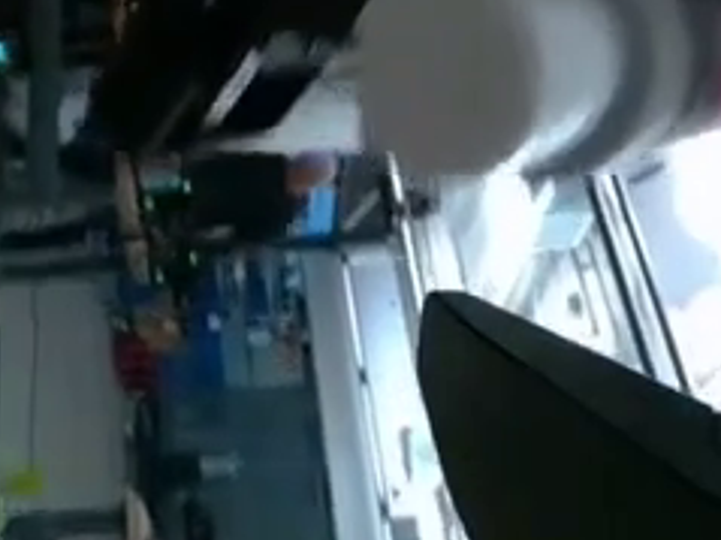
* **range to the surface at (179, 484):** 3.96 m
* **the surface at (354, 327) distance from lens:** 4.34 m
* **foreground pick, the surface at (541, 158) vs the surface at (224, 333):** the surface at (541, 158)
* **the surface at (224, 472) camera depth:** 4.02 m
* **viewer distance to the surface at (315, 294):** 4.37 m
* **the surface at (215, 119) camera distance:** 0.24 m
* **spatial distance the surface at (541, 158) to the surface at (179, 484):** 3.99 m
